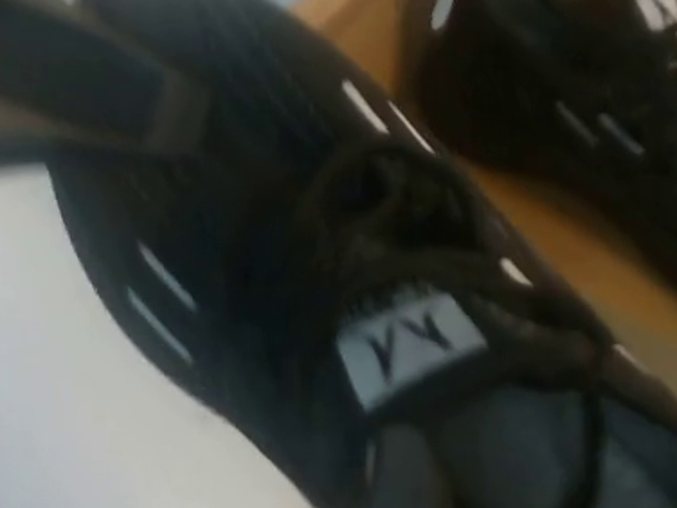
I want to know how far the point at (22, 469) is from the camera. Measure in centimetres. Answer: 51.1 cm.
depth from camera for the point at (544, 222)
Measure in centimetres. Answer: 57.4 cm.
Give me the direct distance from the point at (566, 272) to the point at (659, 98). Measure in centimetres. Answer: 9.8 cm.
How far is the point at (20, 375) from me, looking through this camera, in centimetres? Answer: 54.1 cm.
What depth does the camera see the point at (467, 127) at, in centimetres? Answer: 58.5 cm.
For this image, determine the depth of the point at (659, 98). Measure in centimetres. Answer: 50.6 cm.
